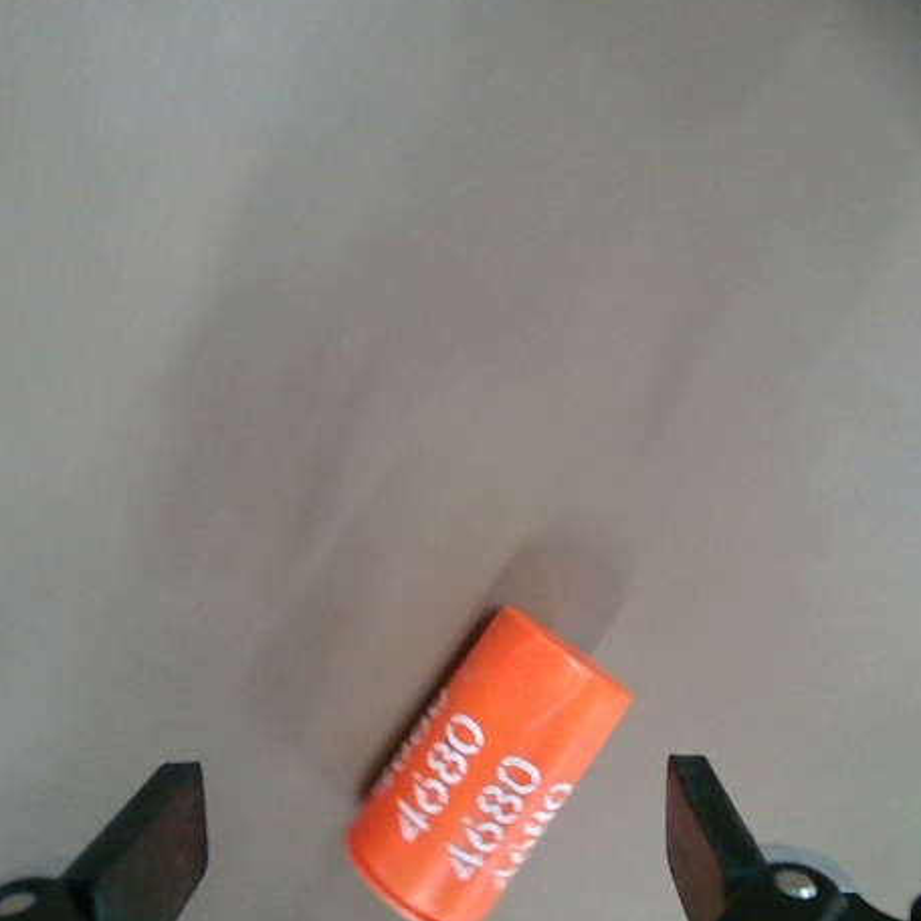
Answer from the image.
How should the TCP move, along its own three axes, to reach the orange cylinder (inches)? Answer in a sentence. For the jaws to reach the orange cylinder, they need to travel 0.2 inches right, 0.9 inches down and 1.6 inches forward.
